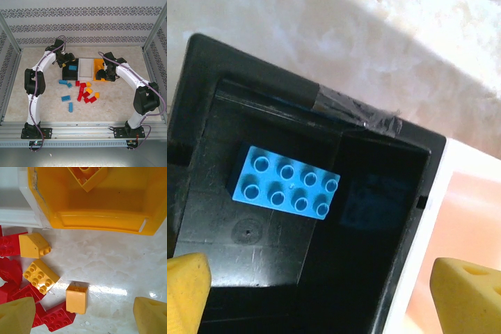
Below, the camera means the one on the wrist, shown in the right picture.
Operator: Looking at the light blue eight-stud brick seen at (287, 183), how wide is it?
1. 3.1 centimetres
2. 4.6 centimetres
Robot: 1.
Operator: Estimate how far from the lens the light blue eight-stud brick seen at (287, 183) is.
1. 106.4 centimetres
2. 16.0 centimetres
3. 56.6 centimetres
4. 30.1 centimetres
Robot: 2.
